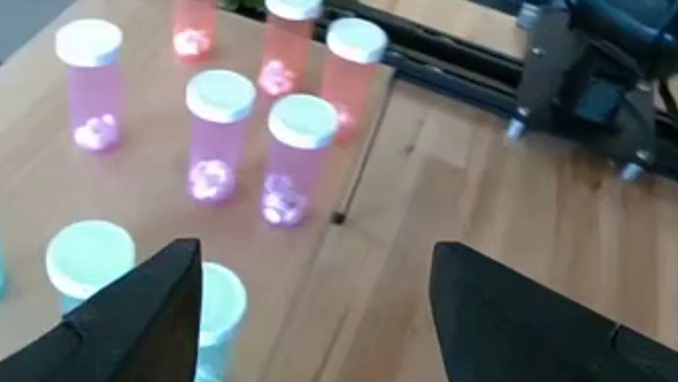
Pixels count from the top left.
Q1. Which side of the white cap at (87,39) is the inner side, facing the pink white-capped bottle at (301,116), in the image, left or right?
A1. right

Q2. If the white cap at (87,39) and the pink white-capped bottle at (301,116) were both pushed leftward across the camera's view, which of the pink white-capped bottle at (301,116) or the white cap at (87,39) would be in the lead?
A2. the white cap

Q3. Calling sorted(objects, key=lambda o: o.y) on pixel coordinates with y pointing down, which is last, the white cap at (87,39) or the pink white-capped bottle at (301,116)?
A3. the pink white-capped bottle

